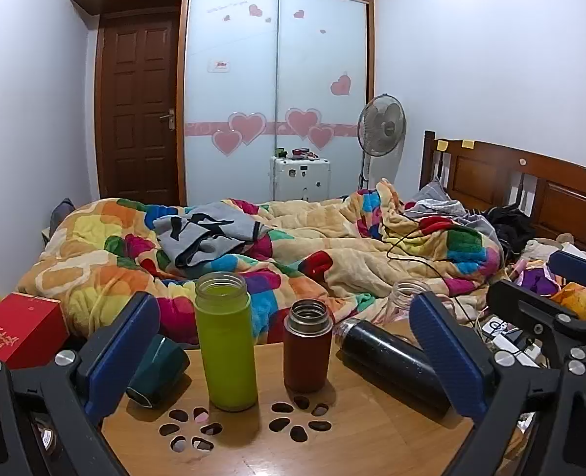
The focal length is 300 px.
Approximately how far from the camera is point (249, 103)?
82.34 inches

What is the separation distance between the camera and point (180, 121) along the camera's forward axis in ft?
6.434

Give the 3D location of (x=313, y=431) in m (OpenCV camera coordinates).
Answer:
(0.026, 0.239, 0.315)

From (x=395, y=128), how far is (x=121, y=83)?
7.935ft

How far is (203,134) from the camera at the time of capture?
82.32 inches

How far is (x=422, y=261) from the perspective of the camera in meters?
0.894

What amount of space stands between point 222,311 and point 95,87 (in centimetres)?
292.7

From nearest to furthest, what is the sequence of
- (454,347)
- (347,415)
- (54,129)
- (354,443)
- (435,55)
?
(454,347) < (354,443) < (347,415) < (435,55) < (54,129)

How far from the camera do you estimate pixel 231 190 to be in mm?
2298

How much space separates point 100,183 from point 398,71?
2.842 m

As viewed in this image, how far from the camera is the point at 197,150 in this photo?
2.121 m

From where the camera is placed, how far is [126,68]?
2.147 m

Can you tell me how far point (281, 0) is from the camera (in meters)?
1.797

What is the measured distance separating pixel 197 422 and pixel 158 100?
2771 mm

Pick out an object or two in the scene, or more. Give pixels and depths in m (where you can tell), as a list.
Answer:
- wooden table [266,475]
- dark green cup [157,368]: 0.326 m
- brown cup [307,347]: 0.344 m
- clear glass jar [407,298]
- black cup [392,363]: 0.369 m
- red box [10,332]

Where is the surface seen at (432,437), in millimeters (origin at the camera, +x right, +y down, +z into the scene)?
(174, 255, 287)

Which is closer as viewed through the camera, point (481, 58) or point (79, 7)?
point (481, 58)

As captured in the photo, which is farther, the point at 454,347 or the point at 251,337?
the point at 251,337
